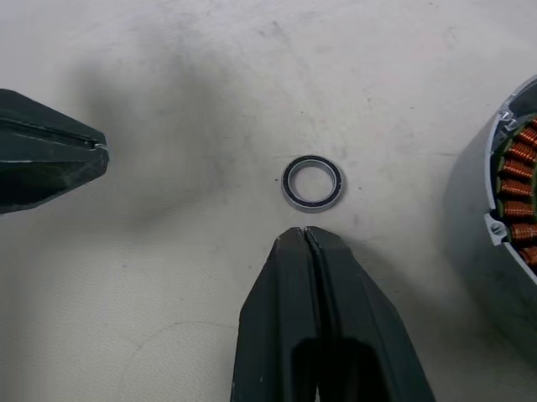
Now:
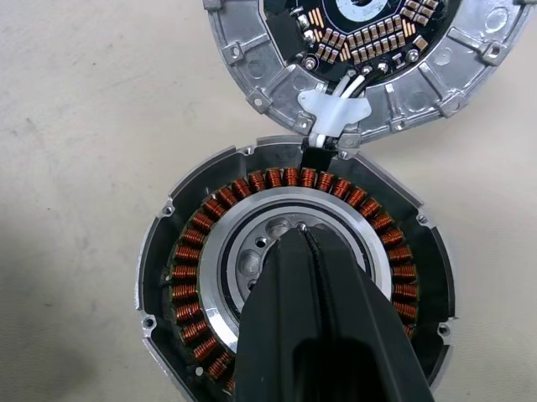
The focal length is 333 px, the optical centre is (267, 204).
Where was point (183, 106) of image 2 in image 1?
[443, 29]
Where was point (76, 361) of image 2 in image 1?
hidden
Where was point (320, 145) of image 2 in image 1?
out of view
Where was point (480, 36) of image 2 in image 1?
out of view
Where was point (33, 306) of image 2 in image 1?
[294, 205]
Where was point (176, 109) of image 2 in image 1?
[436, 31]
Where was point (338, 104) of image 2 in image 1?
out of view
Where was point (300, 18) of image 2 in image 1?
out of view
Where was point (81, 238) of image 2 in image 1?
[339, 147]
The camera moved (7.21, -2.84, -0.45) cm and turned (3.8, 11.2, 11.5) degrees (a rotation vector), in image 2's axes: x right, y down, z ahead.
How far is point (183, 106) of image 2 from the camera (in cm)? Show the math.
In image 1: (443, 29)
Lens distortion: small
Without the rotation = (443, 29) rotated by (-3.8, -11.2, -11.5) degrees = (331, 45)
Disparity in x = 331 - 183 = 148 px
Pixels from centre = 331 - 267 = 64 px
Depth = (focal length * move right - pixels from centre * move ahead) / disparity = (333 * 7.21 - 64 * (-0.45)) / 148 = (2400.93 - (-28.8)) / 148 = 2429.73 / 148 = 16.4 cm
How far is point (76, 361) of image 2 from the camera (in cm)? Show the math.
In image 1: hidden, so can't triangulate
Estimated depth ~ 11.1 cm
